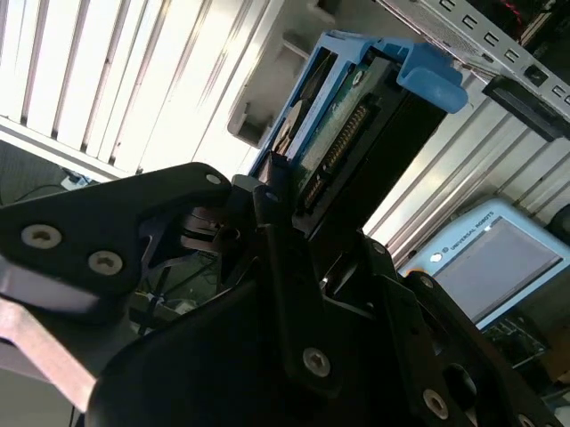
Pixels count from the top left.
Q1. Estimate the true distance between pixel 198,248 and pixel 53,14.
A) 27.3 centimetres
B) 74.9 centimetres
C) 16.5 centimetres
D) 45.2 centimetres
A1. D

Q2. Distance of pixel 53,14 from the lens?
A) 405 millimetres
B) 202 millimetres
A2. A

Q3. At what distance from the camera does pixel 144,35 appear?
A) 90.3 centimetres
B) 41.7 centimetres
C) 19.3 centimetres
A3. B

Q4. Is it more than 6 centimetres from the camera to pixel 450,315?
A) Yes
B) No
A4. A

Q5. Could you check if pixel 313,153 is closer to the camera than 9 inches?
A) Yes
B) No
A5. A

